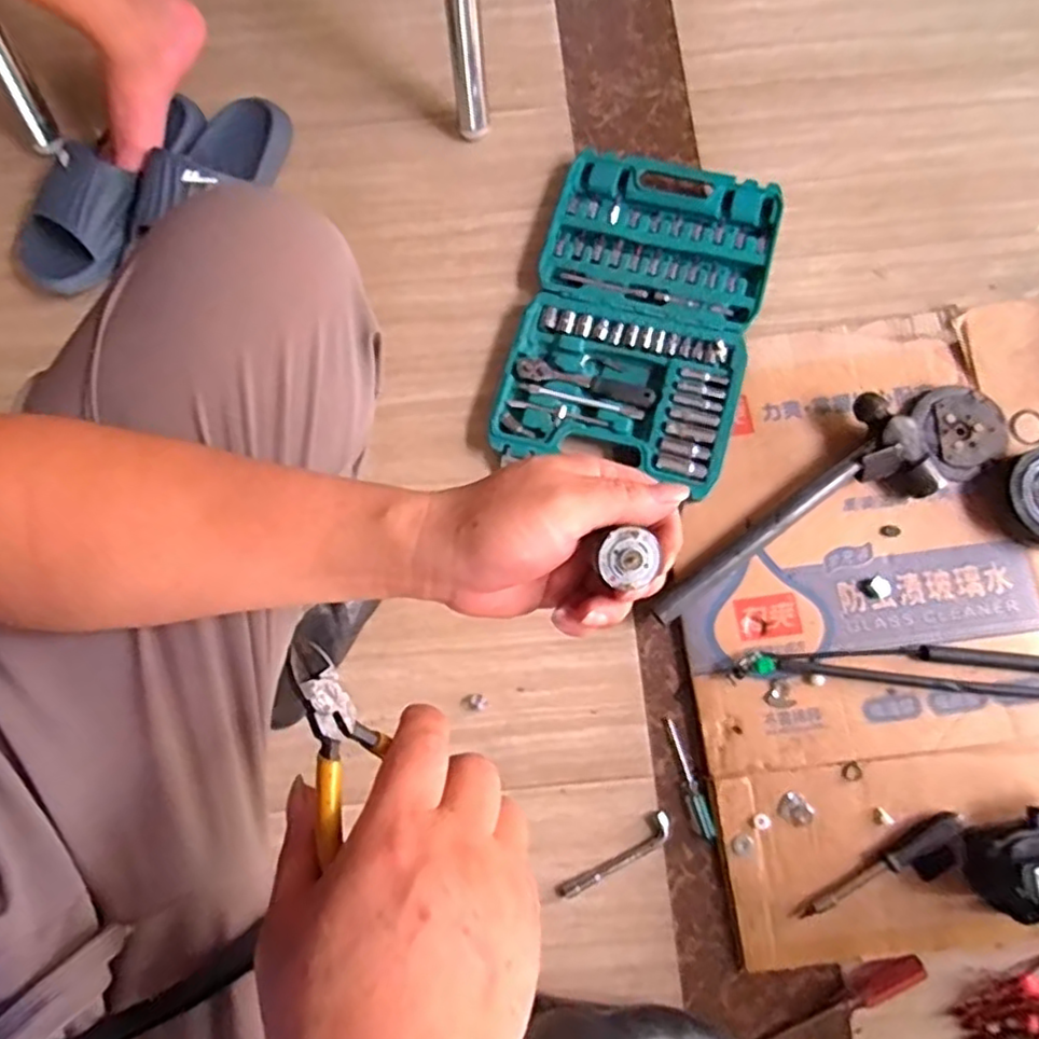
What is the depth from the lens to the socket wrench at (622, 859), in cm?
67.3
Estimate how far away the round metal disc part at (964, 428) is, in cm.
74.4
